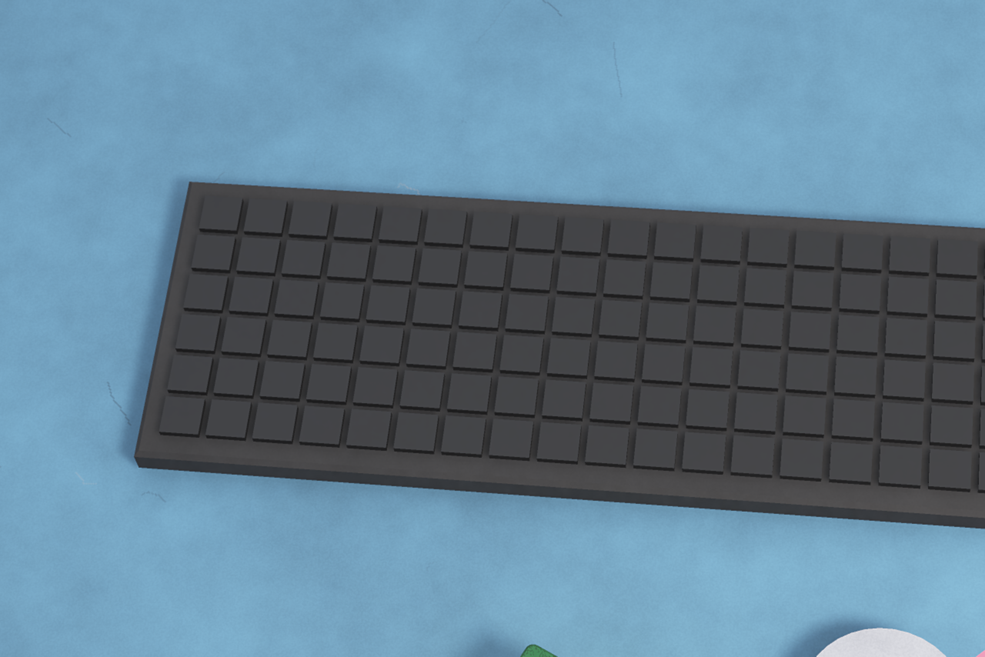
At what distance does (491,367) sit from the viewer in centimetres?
103.8

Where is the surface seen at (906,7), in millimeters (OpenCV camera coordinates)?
(180, -140, 1128)

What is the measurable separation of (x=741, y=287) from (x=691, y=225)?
0.112 ft

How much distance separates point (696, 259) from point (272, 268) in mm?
174

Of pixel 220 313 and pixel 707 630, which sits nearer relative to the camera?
pixel 707 630

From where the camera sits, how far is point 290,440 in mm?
1029

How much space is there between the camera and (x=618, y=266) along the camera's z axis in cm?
105.6

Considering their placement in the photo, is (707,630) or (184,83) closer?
(707,630)

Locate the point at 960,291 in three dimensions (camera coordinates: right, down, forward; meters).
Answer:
(0.188, -0.015, 1.038)

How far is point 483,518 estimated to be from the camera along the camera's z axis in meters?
1.025

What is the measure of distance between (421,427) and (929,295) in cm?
21.1

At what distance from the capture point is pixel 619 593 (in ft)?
3.297

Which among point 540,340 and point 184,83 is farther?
point 184,83

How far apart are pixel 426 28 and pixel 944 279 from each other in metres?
0.258

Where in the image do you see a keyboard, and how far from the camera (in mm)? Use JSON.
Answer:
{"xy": [575, 353], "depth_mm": 1038}

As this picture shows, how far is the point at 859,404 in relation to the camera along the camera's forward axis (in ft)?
3.338

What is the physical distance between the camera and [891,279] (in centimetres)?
104.3

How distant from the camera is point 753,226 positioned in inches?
41.88
